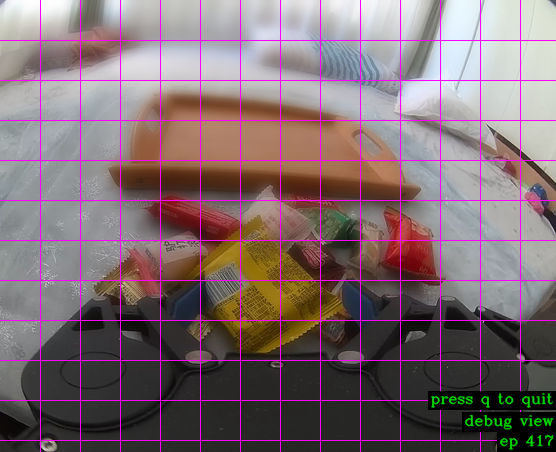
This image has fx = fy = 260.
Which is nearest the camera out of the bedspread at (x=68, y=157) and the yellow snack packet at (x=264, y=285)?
The yellow snack packet, by the look of it.
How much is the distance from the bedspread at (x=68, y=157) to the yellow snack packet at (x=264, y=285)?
Close to 0.276 meters.
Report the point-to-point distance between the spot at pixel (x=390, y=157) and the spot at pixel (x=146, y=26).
Around 1.694 meters, point to point.
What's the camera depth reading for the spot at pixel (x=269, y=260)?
Its depth is about 0.151 meters.
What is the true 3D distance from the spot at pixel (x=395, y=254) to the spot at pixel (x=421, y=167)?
Approximately 0.329 meters.
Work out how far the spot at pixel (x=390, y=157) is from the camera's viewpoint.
I'd say 0.362 meters.
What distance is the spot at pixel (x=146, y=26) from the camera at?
Somewhere near 1.140 meters.
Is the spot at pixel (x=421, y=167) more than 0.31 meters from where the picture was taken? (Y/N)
Y
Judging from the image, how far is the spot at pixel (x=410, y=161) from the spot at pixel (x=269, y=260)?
Straight line: 0.411 meters.
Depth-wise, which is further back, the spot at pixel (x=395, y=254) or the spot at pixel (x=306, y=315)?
The spot at pixel (x=395, y=254), I'd say.
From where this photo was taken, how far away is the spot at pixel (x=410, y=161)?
The camera is 0.441 meters from the spot at pixel (x=410, y=161).
